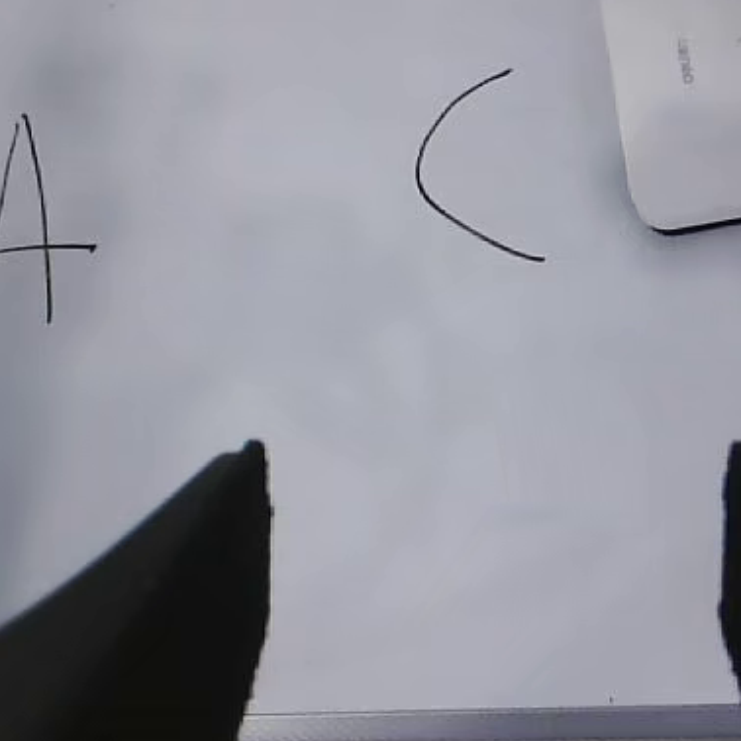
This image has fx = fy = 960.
Along the line the hand is pointing, how far ahead of the fingertips does the white rounded-rectangular plastic eraser located at 700,140 lie? Use a full sentence.
Counting only the direction the gripper points, the white rounded-rectangular plastic eraser located at 700,140 is ahead of the jaw tips by 281 mm.
Where is the white rounded-rectangular plastic eraser located at 700,140 left-right relative to the gripper fingers, and how far? Use a full sentence.
Compared with the fingertips, the white rounded-rectangular plastic eraser located at 700,140 sits off to the side by 91 mm right.
